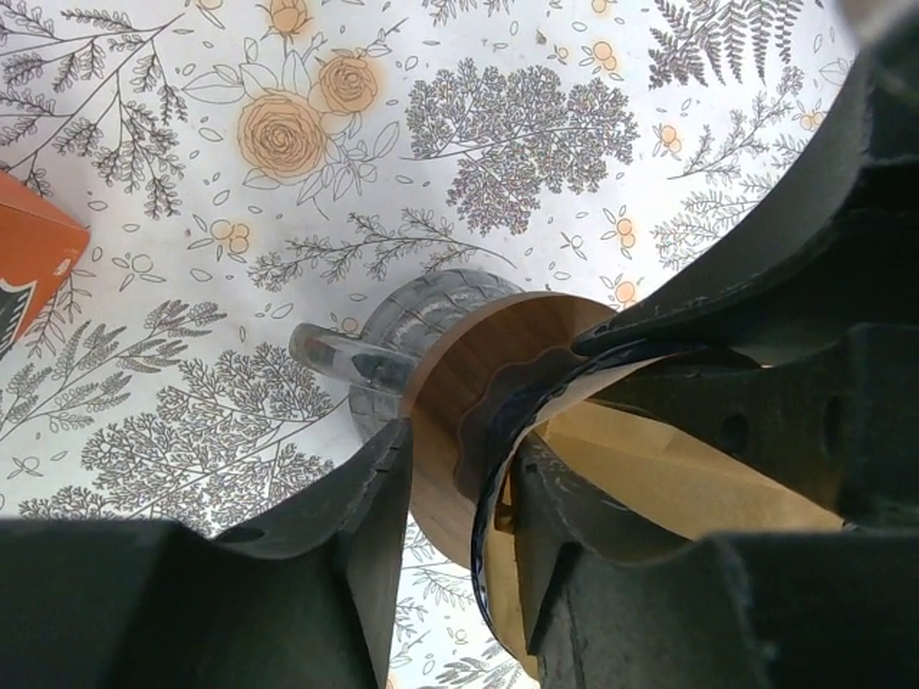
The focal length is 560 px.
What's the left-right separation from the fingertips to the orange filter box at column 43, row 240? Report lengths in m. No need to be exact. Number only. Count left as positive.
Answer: +0.15
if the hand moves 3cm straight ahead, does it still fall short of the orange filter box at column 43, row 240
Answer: Yes.
